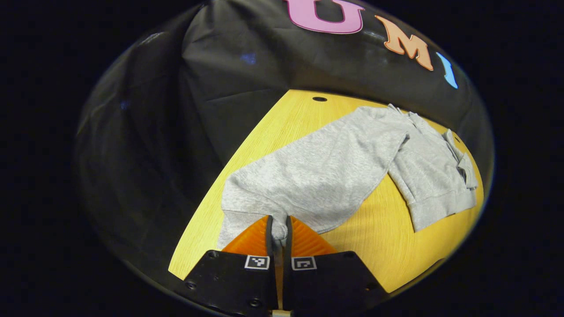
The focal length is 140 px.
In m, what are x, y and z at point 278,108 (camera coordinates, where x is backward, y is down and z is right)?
(-0.402, -0.183, -0.012)

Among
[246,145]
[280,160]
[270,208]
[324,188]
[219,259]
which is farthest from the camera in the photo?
[246,145]

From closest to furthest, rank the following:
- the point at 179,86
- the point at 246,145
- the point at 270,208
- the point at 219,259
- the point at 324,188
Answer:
the point at 219,259 → the point at 270,208 → the point at 324,188 → the point at 246,145 → the point at 179,86

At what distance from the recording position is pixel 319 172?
0.18m

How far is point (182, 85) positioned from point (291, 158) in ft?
1.71

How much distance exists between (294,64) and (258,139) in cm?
42.0

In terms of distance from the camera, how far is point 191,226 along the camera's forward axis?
0.480 feet

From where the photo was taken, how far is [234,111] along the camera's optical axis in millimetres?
537

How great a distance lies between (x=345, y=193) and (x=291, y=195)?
7.1 centimetres

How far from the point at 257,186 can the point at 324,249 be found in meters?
0.12

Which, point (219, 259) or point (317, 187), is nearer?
point (219, 259)

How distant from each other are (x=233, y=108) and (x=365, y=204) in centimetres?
58.0

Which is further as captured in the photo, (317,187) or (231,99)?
(231,99)

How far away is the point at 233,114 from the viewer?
0.54 metres

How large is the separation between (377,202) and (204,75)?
0.67 metres

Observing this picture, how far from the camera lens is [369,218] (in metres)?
0.14

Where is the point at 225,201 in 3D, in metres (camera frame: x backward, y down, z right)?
(-0.153, 0.053, -0.067)

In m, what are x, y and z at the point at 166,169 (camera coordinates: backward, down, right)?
(-0.351, 0.027, -0.384)

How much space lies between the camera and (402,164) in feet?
0.61

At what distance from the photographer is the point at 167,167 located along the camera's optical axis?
1.171ft

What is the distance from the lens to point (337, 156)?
0.21m

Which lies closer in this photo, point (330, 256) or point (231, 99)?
point (330, 256)

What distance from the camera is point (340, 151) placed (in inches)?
8.54
